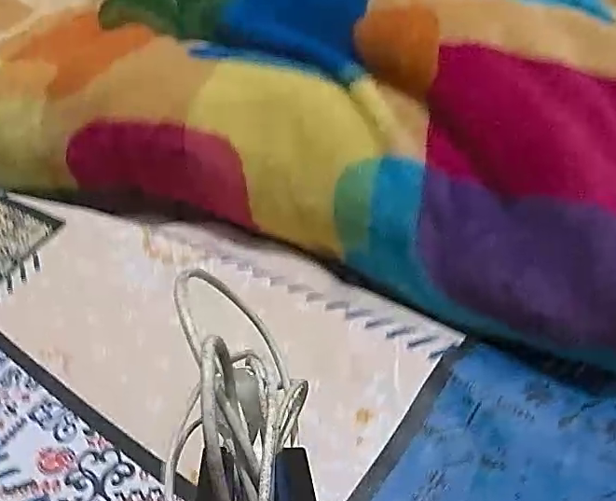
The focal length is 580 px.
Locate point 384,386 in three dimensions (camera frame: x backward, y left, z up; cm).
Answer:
(-22.1, -3.1, -5.3)

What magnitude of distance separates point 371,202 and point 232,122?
9.7cm

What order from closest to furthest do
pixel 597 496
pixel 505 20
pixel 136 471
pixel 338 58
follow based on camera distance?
1. pixel 597 496
2. pixel 136 471
3. pixel 505 20
4. pixel 338 58

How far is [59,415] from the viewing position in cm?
22.3

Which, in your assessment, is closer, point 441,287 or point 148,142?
point 441,287

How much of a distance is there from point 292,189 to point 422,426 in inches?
6.00

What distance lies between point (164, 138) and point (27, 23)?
0.27m

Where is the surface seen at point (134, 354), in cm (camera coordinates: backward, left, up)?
(-24.3, 7.6, -4.5)

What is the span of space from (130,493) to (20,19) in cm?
48.4

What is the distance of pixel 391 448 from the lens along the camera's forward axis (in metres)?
0.20

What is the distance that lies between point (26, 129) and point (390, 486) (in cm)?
34.3

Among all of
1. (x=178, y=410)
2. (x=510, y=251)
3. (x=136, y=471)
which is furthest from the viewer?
(x=510, y=251)

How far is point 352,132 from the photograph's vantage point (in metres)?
0.31

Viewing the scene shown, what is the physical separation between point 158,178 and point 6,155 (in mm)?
145

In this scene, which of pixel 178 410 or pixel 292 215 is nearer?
pixel 178 410

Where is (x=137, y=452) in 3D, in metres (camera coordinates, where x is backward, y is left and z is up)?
(-0.208, 0.066, -0.078)

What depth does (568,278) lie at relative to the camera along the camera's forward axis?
0.787 feet

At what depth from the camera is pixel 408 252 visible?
0.28m

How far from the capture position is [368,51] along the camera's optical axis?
1.092ft

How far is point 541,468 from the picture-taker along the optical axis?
190 millimetres

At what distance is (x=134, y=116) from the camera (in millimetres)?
344

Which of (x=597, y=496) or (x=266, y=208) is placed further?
(x=266, y=208)

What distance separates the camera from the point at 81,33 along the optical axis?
43.0 centimetres
